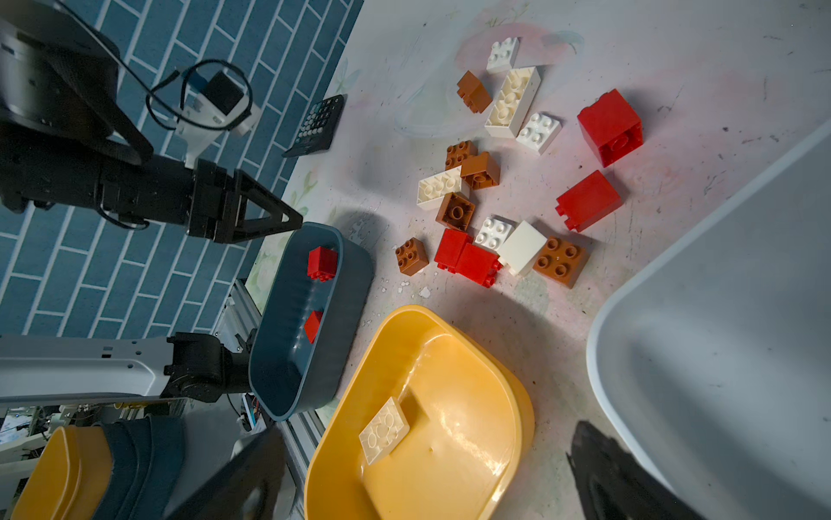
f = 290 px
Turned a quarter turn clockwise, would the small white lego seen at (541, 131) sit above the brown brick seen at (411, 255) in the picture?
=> no
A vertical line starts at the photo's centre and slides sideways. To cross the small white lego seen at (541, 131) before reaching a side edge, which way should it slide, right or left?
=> right
